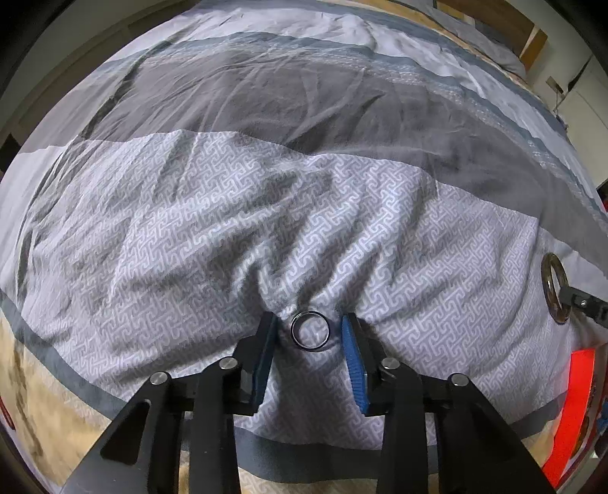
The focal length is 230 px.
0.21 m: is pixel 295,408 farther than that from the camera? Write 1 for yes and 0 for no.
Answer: 0
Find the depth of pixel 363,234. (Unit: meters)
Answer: About 0.12 m
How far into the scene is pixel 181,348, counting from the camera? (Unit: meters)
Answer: About 0.09 m
